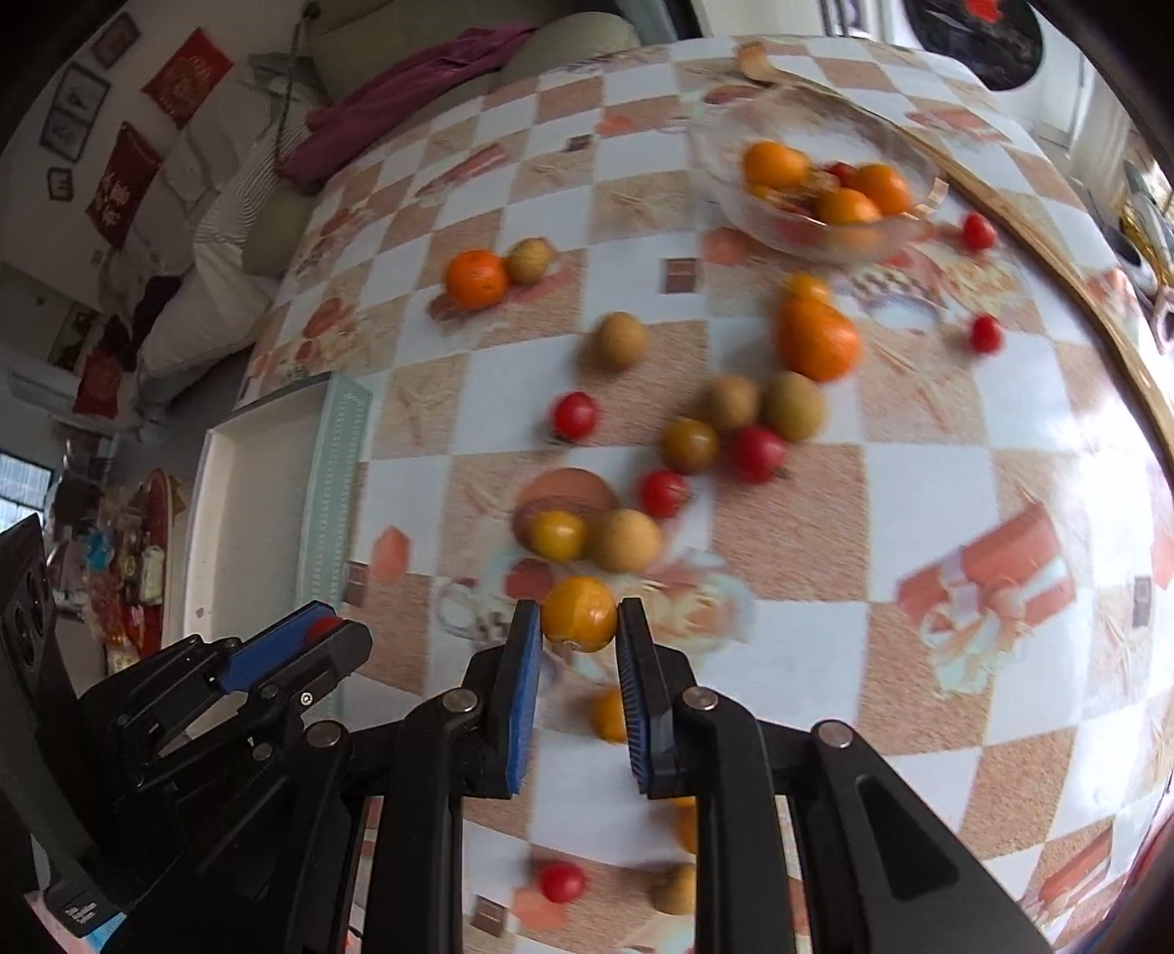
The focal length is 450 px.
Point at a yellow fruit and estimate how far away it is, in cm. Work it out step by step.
Pixel: (580, 604)
Endpoints: (578, 576), (578, 649)
Apparent span = 649 - 576 = 73 px
Real span ≈ 2.0 cm
Distance from the camera = focal length · real span / apparent span = 450 · 2.0 / 73 = 12.3 cm
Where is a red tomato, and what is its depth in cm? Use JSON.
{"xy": [756, 452], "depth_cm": 15.6}
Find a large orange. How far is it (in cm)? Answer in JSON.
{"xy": [817, 343], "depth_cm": 14.6}
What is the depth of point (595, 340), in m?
0.194
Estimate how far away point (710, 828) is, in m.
0.046
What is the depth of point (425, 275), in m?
0.284
